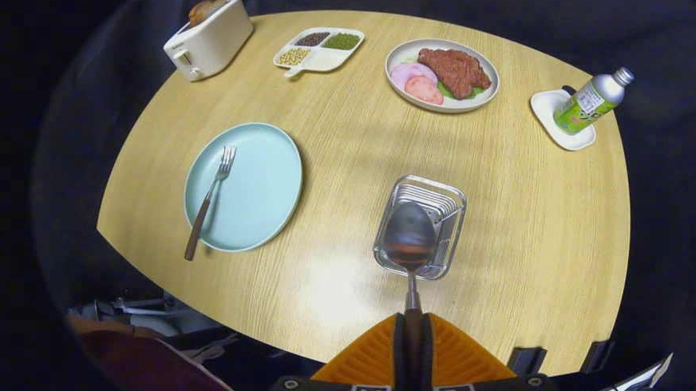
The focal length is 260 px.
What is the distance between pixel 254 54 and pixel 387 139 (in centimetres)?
42.1

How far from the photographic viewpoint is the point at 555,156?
33.6 cm

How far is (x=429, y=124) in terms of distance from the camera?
38.0cm

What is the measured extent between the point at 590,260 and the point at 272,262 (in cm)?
48.9

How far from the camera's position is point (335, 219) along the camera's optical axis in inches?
13.69

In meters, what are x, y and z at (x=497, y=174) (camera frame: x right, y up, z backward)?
(0.218, 0.039, -0.340)

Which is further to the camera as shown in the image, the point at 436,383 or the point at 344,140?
the point at 344,140

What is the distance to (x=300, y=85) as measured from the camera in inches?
17.23

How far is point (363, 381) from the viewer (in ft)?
0.234

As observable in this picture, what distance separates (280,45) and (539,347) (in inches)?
32.58

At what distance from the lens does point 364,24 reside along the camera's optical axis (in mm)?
490

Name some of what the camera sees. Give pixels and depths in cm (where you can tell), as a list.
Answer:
- plate (255, 191): 37.2 cm
- fork (198, 226): 32.7 cm
- table (535, 231): 30.3 cm
- holder (444, 234)

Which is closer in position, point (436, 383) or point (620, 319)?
point (436, 383)

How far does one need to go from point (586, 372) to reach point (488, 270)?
0.321 metres

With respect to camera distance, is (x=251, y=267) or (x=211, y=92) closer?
(x=251, y=267)

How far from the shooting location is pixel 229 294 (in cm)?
33.1

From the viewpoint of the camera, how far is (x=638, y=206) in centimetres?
28.0

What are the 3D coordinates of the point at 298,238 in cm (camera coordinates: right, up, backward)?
(-6.9, -6.5, -34.5)
